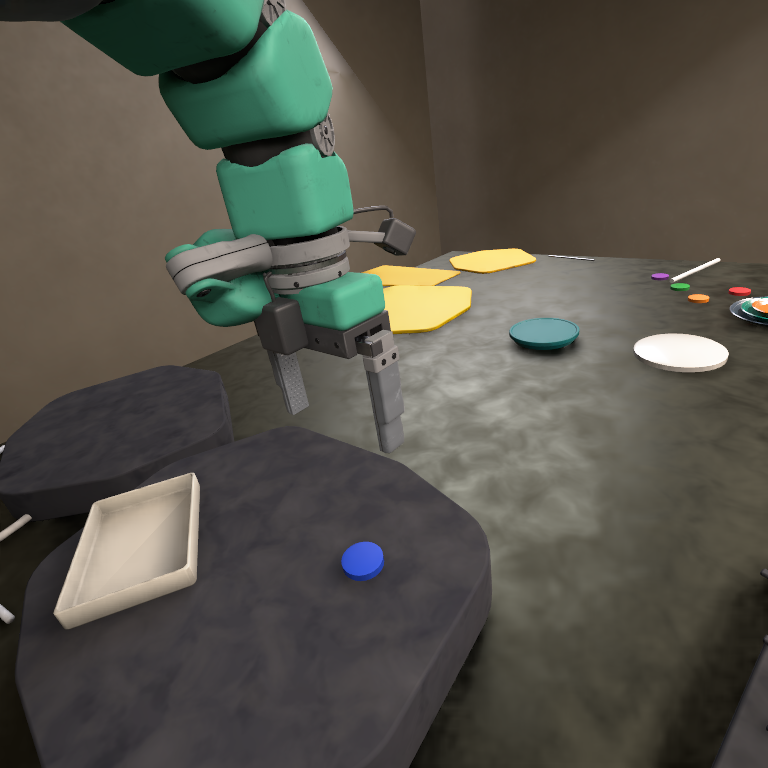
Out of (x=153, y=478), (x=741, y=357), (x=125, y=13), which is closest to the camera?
(x=125, y=13)

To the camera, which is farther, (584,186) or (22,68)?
(584,186)

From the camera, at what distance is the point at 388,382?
329 millimetres

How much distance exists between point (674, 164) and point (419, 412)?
270.2 centimetres

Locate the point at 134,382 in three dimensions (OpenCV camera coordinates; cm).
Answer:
(-56.5, -0.3, 104.1)

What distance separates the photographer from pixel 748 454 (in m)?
0.642

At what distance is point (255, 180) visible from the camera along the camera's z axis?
28.4cm

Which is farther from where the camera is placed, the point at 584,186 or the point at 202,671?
the point at 584,186

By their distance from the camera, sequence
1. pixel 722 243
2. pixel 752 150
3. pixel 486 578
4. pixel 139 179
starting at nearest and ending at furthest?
1. pixel 486 578
2. pixel 139 179
3. pixel 752 150
4. pixel 722 243

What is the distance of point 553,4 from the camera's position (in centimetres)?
268.4

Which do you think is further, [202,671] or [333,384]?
[333,384]

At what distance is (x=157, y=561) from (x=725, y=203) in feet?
10.428

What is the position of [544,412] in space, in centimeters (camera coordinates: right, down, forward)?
(28.1, 5.0, 80.6)

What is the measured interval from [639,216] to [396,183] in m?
1.533

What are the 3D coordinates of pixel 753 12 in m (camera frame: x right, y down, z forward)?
(1.744, -1.753, 2.168)

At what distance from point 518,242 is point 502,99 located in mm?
952

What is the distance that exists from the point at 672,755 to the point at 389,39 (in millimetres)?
3296

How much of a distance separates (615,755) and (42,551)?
75.3 cm

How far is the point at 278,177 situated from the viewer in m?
0.278

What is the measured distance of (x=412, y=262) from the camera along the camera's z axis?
328.2cm

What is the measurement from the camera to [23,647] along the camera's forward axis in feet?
1.478

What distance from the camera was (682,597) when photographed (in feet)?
1.550

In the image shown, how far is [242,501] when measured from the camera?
600 millimetres
